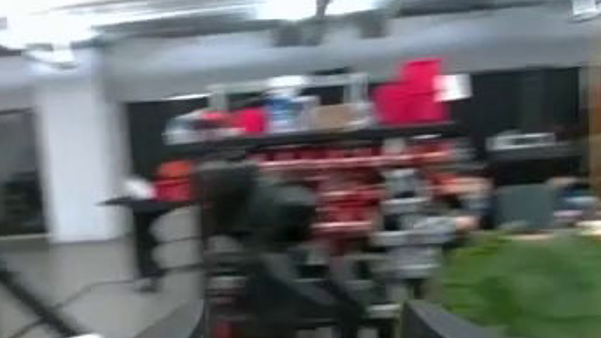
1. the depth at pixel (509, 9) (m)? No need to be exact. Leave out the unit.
4.9
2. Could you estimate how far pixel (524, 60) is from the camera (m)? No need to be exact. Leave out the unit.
4.9
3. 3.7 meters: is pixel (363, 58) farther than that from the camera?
yes
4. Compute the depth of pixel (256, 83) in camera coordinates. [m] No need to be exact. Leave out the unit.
5.0
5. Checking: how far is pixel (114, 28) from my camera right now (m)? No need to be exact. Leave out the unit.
5.1
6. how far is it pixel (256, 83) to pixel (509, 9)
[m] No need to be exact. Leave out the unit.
2.1
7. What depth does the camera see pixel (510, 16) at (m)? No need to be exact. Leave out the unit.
4.9
